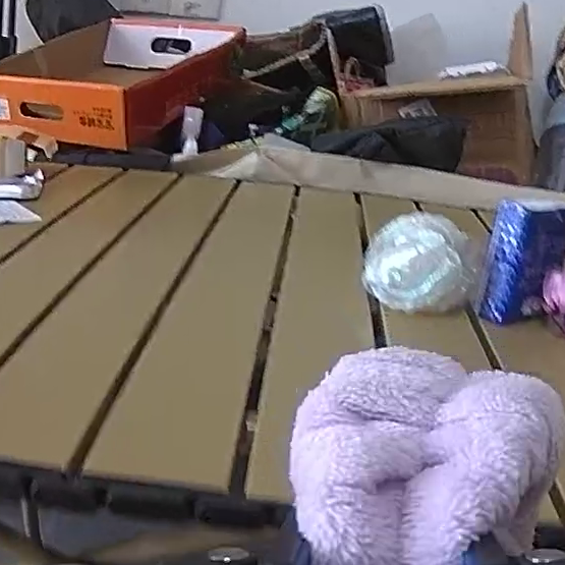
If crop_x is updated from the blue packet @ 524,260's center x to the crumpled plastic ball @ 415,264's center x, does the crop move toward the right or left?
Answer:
left
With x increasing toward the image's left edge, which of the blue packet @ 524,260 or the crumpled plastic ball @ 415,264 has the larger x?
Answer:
the crumpled plastic ball
